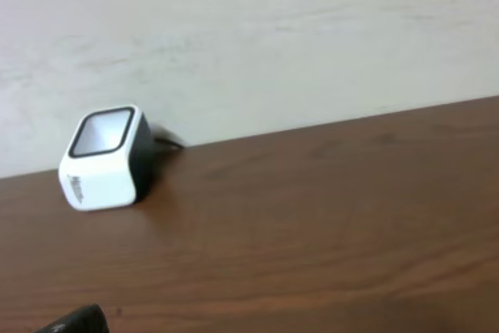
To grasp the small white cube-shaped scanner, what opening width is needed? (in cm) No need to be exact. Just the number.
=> 11
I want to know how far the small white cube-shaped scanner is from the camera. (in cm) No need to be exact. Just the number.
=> 47
